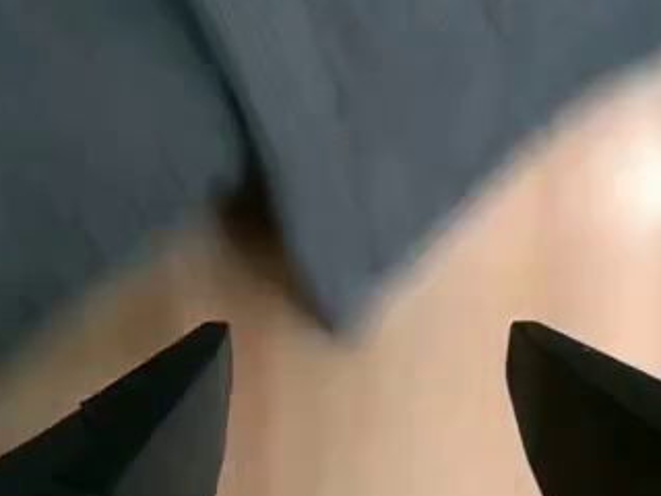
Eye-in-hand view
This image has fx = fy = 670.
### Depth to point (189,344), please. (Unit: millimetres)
About 92 millimetres from the camera.

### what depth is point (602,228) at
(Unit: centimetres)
That's 18.6 centimetres.

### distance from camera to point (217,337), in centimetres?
Close to 9.6 centimetres.

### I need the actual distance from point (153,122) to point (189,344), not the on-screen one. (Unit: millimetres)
Around 47 millimetres, point to point.

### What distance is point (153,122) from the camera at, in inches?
Looks like 4.7 inches.

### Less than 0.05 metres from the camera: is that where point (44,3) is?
No

